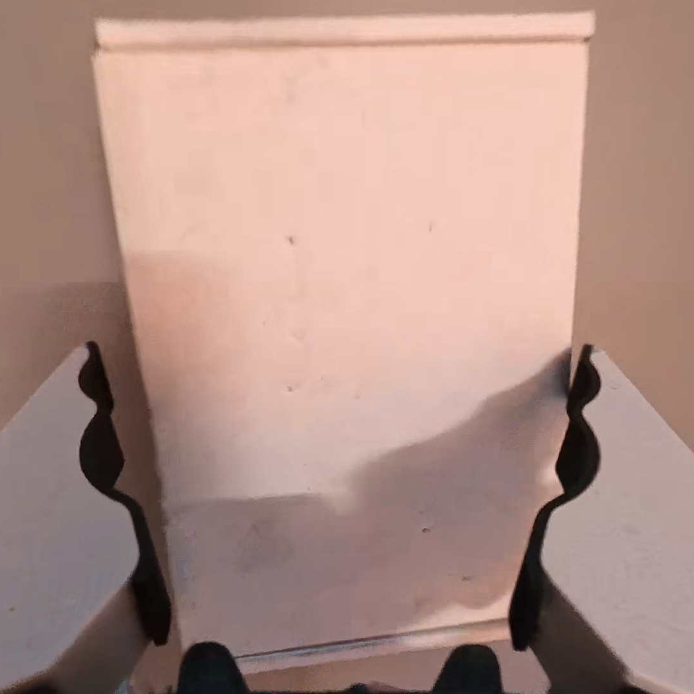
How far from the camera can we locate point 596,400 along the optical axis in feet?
0.338

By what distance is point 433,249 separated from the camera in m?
0.120

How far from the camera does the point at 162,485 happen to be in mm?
122

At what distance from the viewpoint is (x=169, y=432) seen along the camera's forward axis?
11.9 cm

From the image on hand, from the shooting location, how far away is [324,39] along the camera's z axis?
4.28 inches

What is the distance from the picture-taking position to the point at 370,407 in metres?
0.125

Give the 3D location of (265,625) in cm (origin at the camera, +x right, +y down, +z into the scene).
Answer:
(-2.2, 7.5, 13.2)

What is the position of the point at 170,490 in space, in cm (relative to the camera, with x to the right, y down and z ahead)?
(-4.3, 3.5, 12.2)

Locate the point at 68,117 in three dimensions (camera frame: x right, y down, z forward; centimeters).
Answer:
(-8.2, -6.5, 15.2)

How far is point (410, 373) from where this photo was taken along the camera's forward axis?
125mm

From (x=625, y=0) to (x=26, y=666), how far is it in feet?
0.717

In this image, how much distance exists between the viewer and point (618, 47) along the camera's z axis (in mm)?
171

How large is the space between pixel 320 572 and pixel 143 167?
0.105 meters

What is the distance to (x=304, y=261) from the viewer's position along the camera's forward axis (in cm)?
11.6
